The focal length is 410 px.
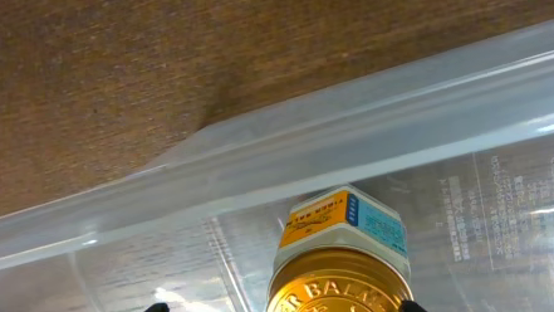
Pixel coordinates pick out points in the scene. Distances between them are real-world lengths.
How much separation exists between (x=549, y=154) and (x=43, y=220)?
0.203m

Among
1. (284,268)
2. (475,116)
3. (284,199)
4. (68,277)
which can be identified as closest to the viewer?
(284,268)

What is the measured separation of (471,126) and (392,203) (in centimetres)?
3.8

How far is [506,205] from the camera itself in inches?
5.59

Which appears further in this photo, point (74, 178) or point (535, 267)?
point (74, 178)

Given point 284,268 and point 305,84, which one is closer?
point 284,268

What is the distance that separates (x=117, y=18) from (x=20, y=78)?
4.9 centimetres

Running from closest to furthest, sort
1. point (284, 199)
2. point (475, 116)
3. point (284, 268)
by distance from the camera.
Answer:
point (284, 268) → point (475, 116) → point (284, 199)

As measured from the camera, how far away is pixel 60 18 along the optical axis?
15.1 cm

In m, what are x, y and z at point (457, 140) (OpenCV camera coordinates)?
(0.062, -0.005, 0.138)

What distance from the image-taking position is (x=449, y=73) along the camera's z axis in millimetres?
131

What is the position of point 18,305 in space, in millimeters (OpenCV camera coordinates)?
(-129, 74, 201)

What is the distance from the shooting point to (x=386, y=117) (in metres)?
0.140

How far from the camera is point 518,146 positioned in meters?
0.135

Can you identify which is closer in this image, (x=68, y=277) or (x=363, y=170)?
(x=363, y=170)

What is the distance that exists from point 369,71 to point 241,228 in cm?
7.8

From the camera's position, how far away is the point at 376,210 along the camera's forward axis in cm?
13.5

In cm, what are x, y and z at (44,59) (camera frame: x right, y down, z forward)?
(-8.7, -3.6, 15.7)

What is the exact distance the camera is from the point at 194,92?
15.0 cm

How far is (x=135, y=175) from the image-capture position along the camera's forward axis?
0.165 meters

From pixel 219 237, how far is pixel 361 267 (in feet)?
0.257

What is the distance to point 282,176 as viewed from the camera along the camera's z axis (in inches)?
6.06
